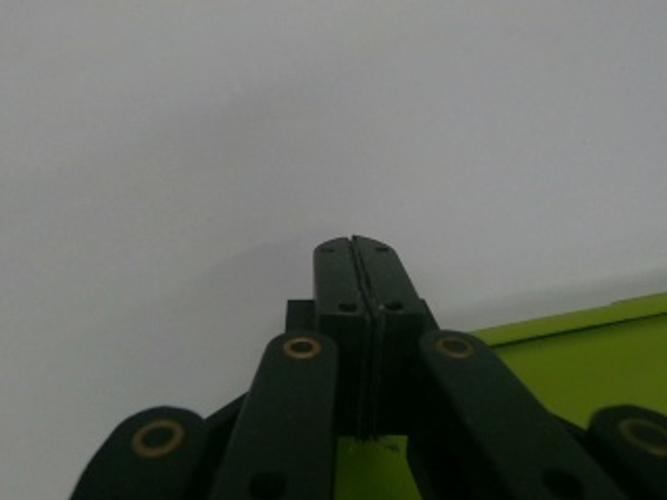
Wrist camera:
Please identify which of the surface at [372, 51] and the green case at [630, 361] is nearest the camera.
the green case at [630, 361]
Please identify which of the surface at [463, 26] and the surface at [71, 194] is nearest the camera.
the surface at [71, 194]
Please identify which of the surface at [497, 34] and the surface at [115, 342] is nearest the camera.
the surface at [115, 342]
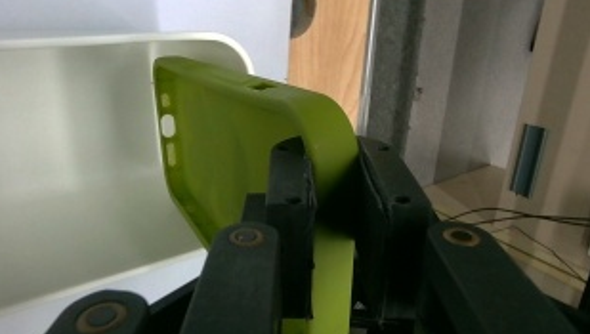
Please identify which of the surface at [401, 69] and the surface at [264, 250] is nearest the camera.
the surface at [264, 250]
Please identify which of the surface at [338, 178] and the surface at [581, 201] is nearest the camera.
the surface at [338, 178]
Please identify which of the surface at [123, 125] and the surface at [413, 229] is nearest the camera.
the surface at [413, 229]
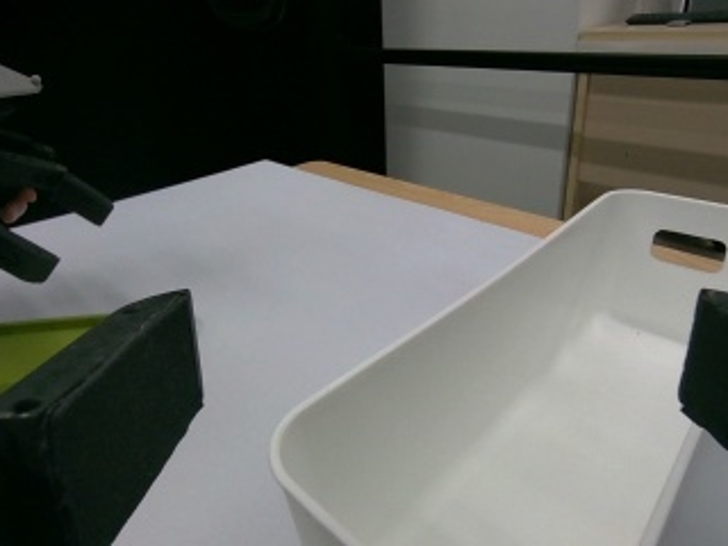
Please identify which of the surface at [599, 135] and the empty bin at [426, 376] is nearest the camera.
the empty bin at [426, 376]
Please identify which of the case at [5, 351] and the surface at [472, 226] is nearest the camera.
the case at [5, 351]
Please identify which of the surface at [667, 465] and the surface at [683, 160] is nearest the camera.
the surface at [667, 465]
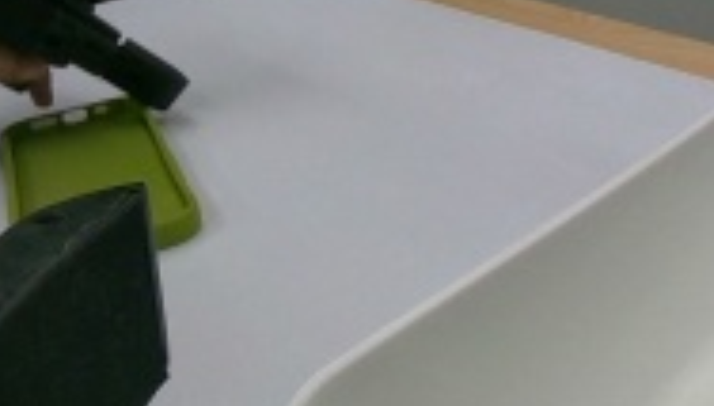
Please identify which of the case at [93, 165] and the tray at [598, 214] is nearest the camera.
the tray
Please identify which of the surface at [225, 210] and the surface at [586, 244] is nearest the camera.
the surface at [586, 244]
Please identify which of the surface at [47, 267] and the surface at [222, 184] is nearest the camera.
the surface at [47, 267]
